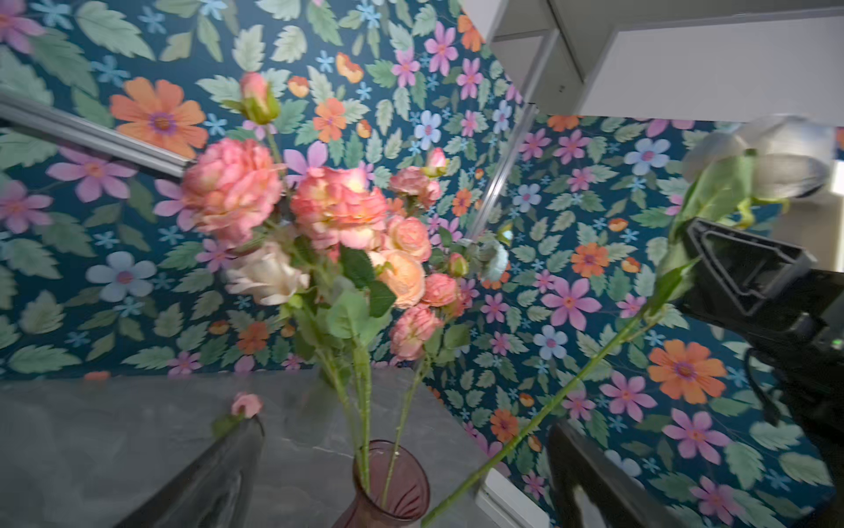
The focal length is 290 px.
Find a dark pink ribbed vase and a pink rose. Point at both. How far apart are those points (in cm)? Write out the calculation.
Dark pink ribbed vase: pixel (409, 493), depth ≈ 36.4 cm
Pink rose: pixel (414, 328), depth ≈ 38.3 cm
Gap in the image plane ≈ 18.8 cm
Depth gap = 38.3 − 36.4 = 1.9 cm
Total distance = √(gap in the image plane² + depth gap²) = √(18.8² + 1.9²) = 18.9 cm
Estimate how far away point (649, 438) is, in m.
0.671
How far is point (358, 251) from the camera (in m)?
0.251
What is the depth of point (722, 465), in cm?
58.7
